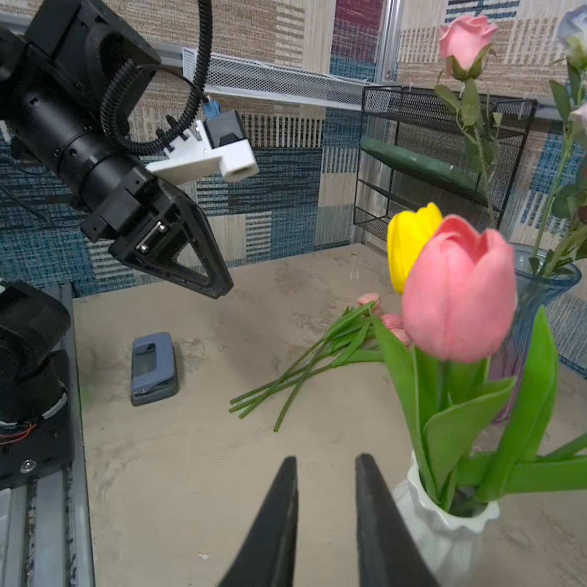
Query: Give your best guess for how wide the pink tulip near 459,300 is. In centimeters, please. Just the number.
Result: 3.6
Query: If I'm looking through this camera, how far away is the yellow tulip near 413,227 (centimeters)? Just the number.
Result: 16.3
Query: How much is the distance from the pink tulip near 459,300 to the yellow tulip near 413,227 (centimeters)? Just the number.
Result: 6.6
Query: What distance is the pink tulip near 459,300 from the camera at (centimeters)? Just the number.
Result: 10.5
